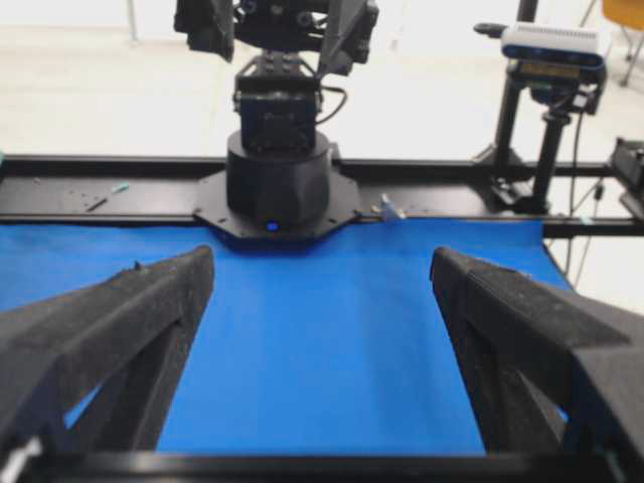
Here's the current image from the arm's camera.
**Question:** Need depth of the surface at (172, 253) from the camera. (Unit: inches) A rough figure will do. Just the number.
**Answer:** 27

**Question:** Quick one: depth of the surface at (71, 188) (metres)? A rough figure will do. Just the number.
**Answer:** 0.83

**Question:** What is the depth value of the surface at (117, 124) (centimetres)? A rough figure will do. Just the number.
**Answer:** 264

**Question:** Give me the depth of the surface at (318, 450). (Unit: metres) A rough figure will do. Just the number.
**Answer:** 0.48

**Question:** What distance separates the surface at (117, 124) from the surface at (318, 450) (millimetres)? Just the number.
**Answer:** 2390

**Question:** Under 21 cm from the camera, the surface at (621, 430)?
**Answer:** yep

